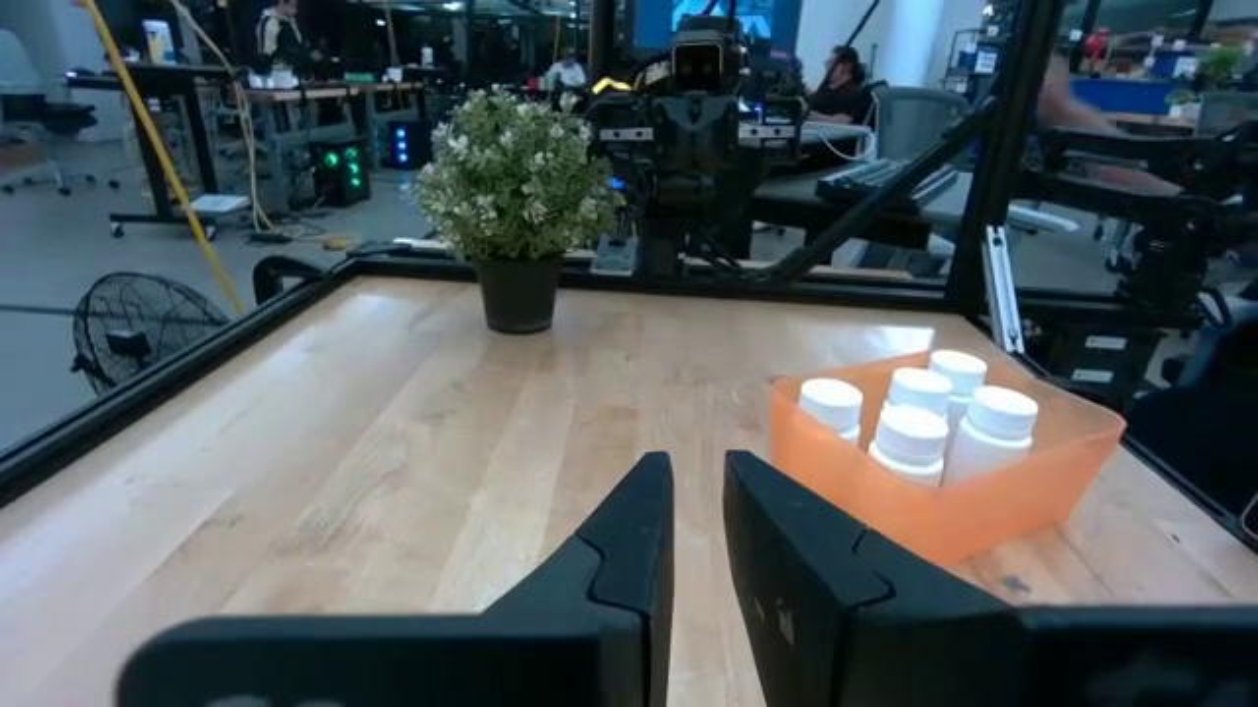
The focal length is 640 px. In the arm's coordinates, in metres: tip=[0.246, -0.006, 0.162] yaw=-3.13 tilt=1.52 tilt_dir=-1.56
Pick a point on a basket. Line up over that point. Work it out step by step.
Basket: at (950, 521)
Spot straight below the gripper: below the image
Error right in the image: about 0.158 m
Error up in the image: about 0.171 m
Image right, in the arm's axes = (cos(yaw), sin(yaw)) = (cos(-3.13), sin(-3.13)) = (-1.000, -0.012)
Image up, in the arm's axes = (-sin(yaw), cos(yaw)) = (0.012, -1.000)
Move = error right * image right + error up * image up = 0.158 * (-1.000, -0.012) + 0.171 * (0.012, -1.000) = (-0.156, -0.173) m
New position = tip + move = (0.246, -0.006) + (-0.156, -0.173) = (0.090, -0.179) m
Distance to move = sqrt((-0.156)^2 + (-0.173)^2) = 0.233 m
Lined up to begin with (within 0.02 m)? 0.233 >= 0.02, so no
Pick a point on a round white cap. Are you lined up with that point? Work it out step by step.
Round white cap: at (1003, 413)
Spot straight below the gripper: below the image
Error right in the image: about 0.205 m
Error up in the image: about 0.228 m
Image right, in the arm's axes = (cos(yaw), sin(yaw)) = (cos(-3.13), sin(-3.13)) = (-1.000, -0.012)
Image up, in the arm's axes = (-sin(yaw), cos(yaw)) = (0.012, -1.000)
Move = error right * image right + error up * image up = 0.205 * (-1.000, -0.012) + 0.228 * (0.012, -1.000) = (-0.202, -0.230) m
New position = tip + move = (0.246, -0.006) + (-0.202, -0.230) = (0.044, -0.236) m
Distance to move = sqrt((-0.202)^2 + (-0.230)^2) = 0.306 m
Lined up (within 0.02 m)? 0.306 >= 0.02, so no
